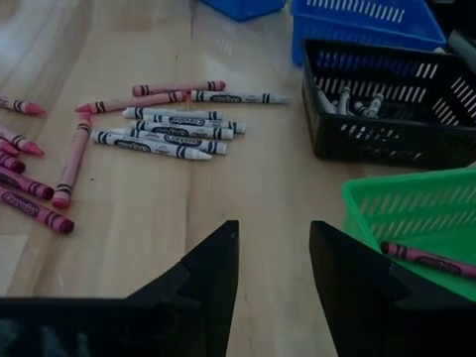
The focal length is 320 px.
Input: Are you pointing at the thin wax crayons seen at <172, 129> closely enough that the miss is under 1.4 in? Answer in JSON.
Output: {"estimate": false}
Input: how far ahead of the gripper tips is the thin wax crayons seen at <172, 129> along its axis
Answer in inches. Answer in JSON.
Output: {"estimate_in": 6.2}
